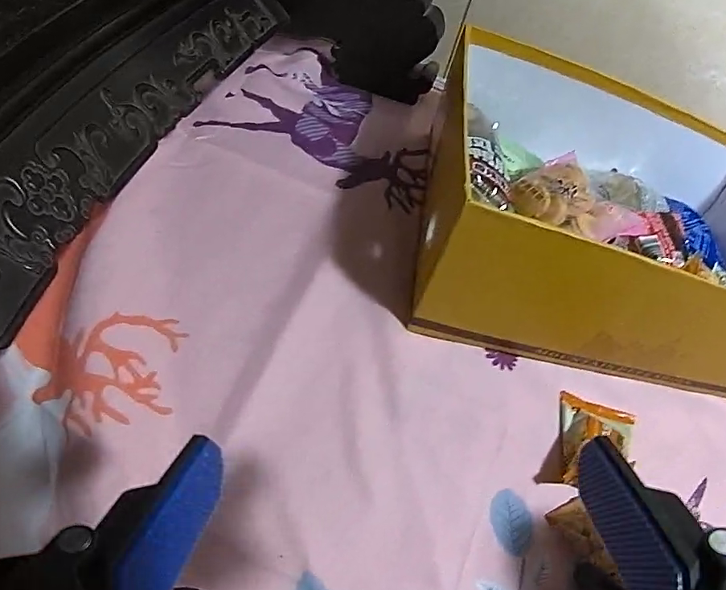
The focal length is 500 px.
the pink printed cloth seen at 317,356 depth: 30.1 centimeters
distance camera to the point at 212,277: 31.9 centimeters
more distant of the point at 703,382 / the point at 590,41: The point at 590,41
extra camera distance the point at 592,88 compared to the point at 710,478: 8.3 centimeters
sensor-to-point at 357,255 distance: 34.9 centimeters
